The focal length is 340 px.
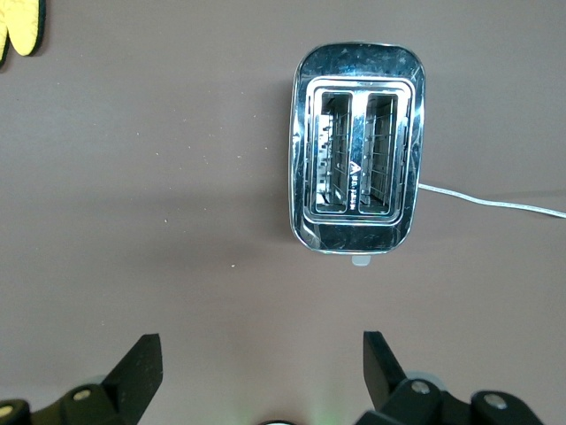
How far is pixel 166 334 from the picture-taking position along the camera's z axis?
651mm

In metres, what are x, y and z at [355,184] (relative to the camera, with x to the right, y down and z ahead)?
(0.083, -0.035, 0.407)

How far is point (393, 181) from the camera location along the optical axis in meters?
0.409

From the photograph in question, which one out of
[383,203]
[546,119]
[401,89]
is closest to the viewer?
[401,89]

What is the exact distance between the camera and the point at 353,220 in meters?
0.415

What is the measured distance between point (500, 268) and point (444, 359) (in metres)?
0.201

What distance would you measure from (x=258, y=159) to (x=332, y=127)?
0.508 feet

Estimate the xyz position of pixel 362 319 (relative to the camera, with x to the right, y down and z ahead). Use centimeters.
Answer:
(14.2, 19.5, 63.3)

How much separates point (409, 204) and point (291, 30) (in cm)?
33.8

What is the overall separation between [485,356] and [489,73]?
50.7 centimetres

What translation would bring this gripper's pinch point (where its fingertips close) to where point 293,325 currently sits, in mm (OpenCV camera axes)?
(26, 149, 476)

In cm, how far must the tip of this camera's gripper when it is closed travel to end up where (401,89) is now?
32.7

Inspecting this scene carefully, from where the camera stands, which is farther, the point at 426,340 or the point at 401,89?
the point at 426,340

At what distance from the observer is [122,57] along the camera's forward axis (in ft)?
1.821

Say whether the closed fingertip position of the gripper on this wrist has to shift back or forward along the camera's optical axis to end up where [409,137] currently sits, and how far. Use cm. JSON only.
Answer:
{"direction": "forward", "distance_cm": 22.9}

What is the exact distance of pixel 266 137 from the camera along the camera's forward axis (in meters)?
0.573

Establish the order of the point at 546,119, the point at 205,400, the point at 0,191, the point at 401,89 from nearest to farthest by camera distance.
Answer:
the point at 401,89, the point at 546,119, the point at 0,191, the point at 205,400

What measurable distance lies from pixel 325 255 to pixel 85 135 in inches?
18.22

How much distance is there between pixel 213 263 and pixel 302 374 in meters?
0.277

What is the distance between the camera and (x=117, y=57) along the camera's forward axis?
555 mm

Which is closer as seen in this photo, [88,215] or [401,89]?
[401,89]

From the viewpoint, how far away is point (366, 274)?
61.6 cm

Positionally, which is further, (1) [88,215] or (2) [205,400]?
(2) [205,400]

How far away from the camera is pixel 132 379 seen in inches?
4.75

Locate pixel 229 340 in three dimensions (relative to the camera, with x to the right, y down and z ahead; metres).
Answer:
(-0.106, 0.241, 0.650)

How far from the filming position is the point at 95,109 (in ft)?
1.876

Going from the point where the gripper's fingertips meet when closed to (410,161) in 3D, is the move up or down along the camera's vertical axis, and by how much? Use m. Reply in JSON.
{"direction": "up", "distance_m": 0.121}
